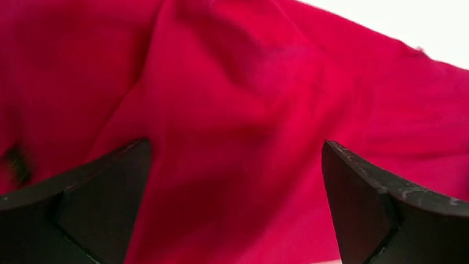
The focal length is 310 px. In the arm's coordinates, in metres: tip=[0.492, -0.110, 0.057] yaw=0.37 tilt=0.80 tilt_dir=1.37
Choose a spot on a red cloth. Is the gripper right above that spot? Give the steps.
Red cloth: at (128, 44)
Where the gripper would land: (216, 134)
Offset right in the image: about -0.040 m
Offset up in the image: about 0.049 m
Image right, in the arm's axes = (cos(yaw), sin(yaw)) = (cos(0.37), sin(0.37)) = (0.932, 0.362)
Image up, in the arm's axes = (-sin(yaw), cos(yaw)) = (-0.362, 0.932)
Move = offset right * image right + offset up * image up = -0.040 * (0.932, 0.362) + 0.049 * (-0.362, 0.932) = (-0.055, 0.031) m
Goal = tip + move = (0.492, -0.110) + (-0.055, 0.031) = (0.437, -0.079) m
Distance to move = sqrt((-0.055)^2 + 0.031^2) = 0.063 m
Lined up (within 0.02 m)? 0.063 >= 0.02, so no
